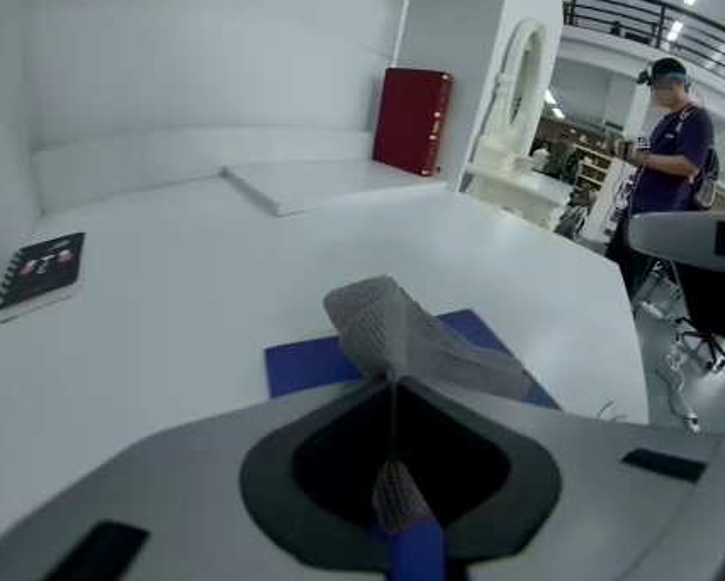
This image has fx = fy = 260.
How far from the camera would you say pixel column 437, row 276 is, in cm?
23.6 cm
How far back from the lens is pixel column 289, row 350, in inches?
5.9 in
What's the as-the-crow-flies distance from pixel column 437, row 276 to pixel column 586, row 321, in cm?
16.0 cm
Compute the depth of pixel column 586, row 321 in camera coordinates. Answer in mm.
203 mm
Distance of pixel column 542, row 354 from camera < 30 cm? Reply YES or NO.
YES
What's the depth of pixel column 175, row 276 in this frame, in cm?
18.2 cm
